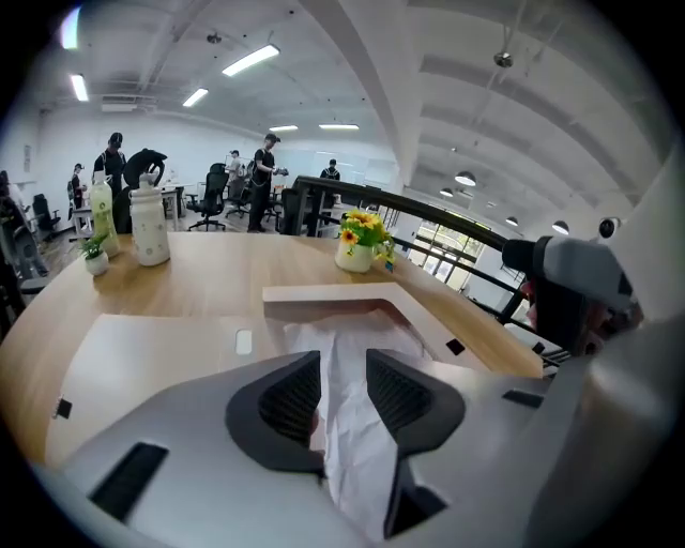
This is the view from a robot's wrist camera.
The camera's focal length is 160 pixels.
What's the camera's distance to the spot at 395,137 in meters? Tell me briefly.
The camera is separated from the spot at 395,137 by 2.23 m.
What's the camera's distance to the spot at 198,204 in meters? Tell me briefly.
The camera is separated from the spot at 198,204 by 1.92 m.
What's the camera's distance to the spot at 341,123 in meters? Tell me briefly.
The camera is separated from the spot at 341,123 by 3.49 m.
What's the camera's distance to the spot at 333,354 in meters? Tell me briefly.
The camera is separated from the spot at 333,354 by 0.19 m.
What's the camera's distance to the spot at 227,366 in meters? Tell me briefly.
The camera is separated from the spot at 227,366 by 0.14 m.
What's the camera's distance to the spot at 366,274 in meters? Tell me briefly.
The camera is separated from the spot at 366,274 by 0.45 m.
